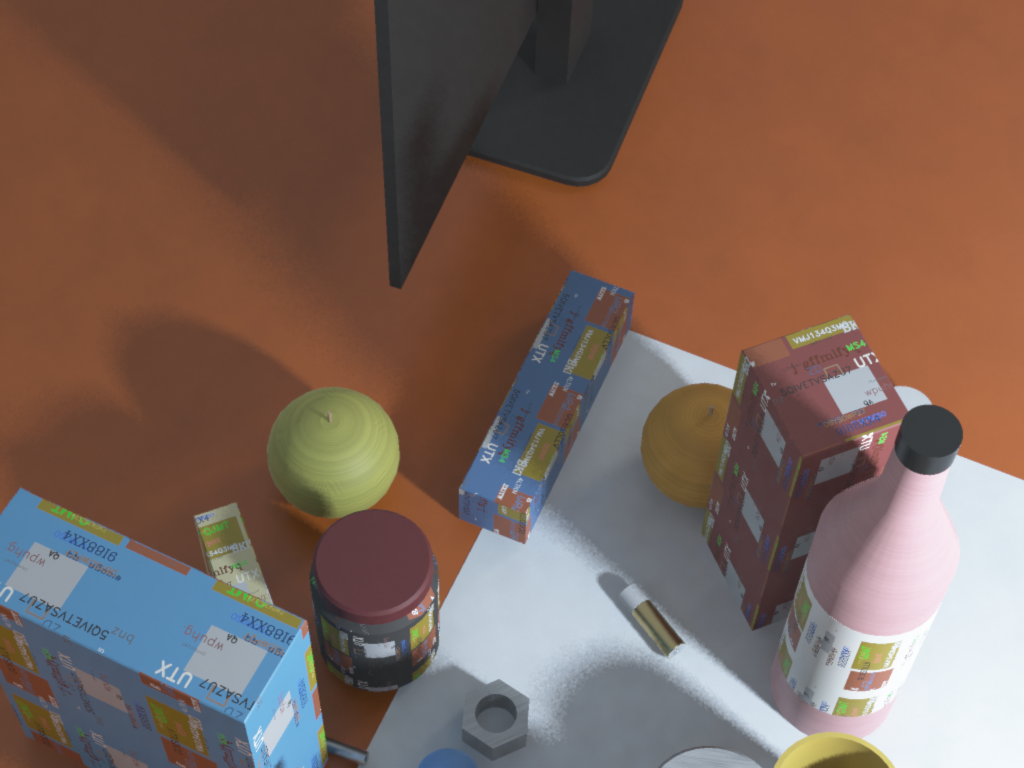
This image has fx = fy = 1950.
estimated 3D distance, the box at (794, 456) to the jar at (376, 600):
25 cm
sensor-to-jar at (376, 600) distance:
110 cm
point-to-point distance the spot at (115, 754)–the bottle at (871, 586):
44 cm
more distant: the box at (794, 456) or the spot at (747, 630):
the spot at (747, 630)
